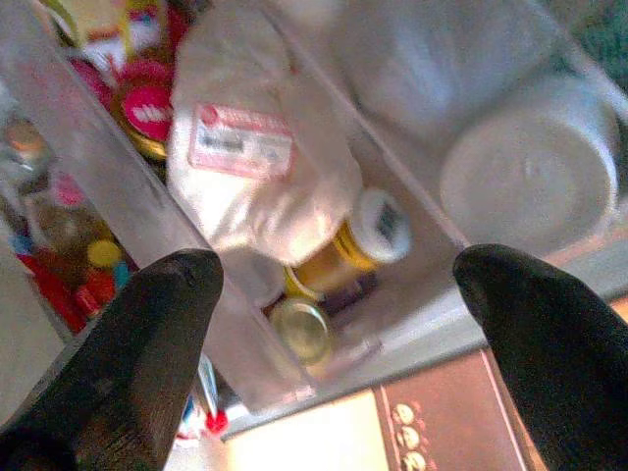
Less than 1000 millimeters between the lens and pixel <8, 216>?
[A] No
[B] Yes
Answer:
[B] Yes
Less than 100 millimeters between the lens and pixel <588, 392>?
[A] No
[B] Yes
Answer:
[B] Yes
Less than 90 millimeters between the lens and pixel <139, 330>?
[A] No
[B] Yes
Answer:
[B] Yes
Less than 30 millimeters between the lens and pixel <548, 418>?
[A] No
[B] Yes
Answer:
[A] No
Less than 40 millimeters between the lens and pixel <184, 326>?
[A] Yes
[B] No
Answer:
[B] No
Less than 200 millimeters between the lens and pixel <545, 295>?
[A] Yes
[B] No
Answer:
[A] Yes
